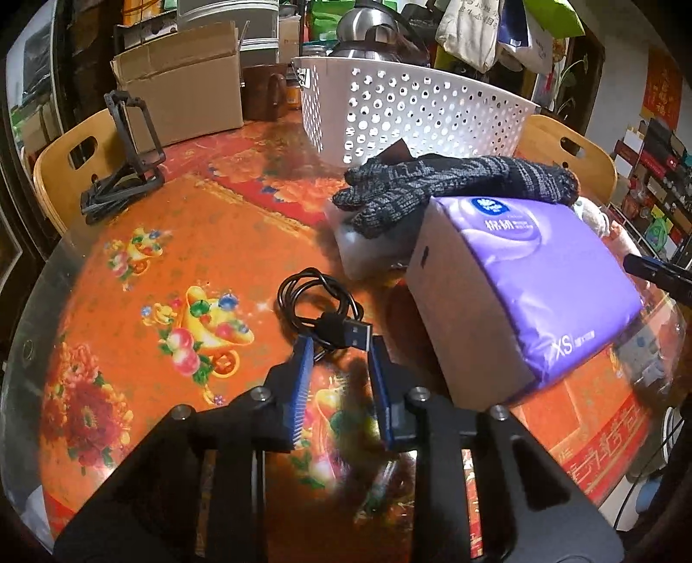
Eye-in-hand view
camera proximity the purple tissue pack at [532, 277] vs point [498, 90] ... the purple tissue pack at [532, 277]
cardboard box (x, y) ... [182, 91]
depth of the white perforated basket at [411, 117] ... 225 millimeters
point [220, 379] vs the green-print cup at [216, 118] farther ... not in the image
pixel of the black folding stand ... [126, 173]
